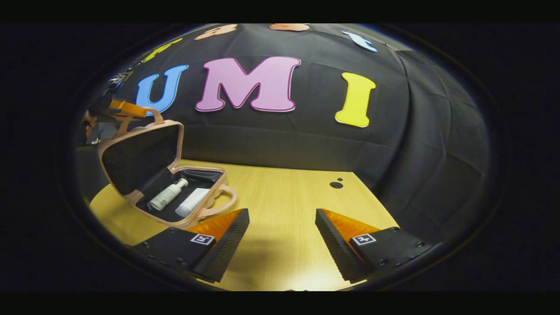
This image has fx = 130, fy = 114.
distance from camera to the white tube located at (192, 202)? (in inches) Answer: 11.3
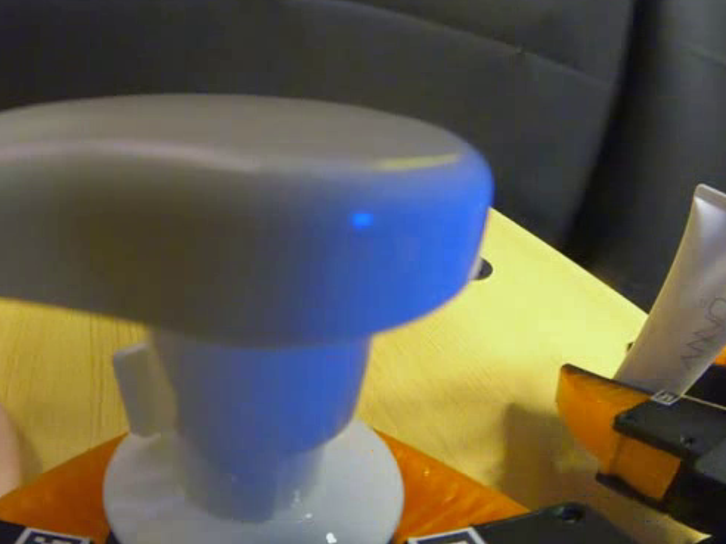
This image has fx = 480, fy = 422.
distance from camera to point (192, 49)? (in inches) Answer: 11.4
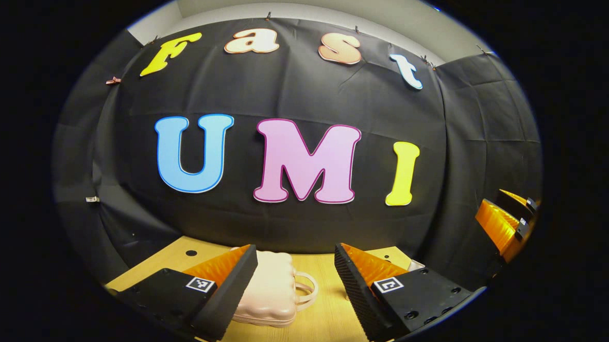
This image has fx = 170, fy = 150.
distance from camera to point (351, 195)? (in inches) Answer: 22.8
